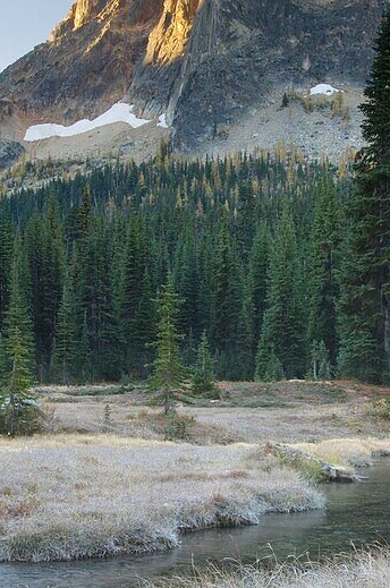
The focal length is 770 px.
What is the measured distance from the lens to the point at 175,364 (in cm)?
3937

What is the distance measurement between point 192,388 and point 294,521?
32.3 m

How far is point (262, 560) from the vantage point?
14032mm

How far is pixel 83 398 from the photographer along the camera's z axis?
5420 cm

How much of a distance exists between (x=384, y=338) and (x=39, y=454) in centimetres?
2674

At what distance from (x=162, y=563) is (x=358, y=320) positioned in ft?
113

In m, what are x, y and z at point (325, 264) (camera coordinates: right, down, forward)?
(11.90, -2.62, 68.77)

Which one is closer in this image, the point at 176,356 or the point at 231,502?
the point at 231,502

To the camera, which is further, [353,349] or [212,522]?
[353,349]

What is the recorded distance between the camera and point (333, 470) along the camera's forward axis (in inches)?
986

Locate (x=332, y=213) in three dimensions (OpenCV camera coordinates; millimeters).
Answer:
(13044, -7532, 71820)

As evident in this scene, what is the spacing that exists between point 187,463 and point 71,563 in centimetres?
999

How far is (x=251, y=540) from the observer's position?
53.5ft

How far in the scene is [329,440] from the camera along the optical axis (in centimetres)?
3377

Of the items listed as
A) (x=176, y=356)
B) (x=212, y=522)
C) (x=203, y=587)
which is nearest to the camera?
(x=203, y=587)

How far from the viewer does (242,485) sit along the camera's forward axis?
21.1m

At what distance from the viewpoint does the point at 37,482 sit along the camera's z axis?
20.1 metres

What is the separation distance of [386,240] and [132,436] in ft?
69.4

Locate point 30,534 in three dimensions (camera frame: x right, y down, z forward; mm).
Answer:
(-3359, 4937, 15743)

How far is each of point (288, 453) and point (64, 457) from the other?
303 inches

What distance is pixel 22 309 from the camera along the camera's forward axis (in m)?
46.2

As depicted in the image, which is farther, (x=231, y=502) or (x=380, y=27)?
(x=380, y=27)

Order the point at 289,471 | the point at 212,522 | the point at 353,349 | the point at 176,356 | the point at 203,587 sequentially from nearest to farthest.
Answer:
the point at 203,587, the point at 212,522, the point at 289,471, the point at 176,356, the point at 353,349
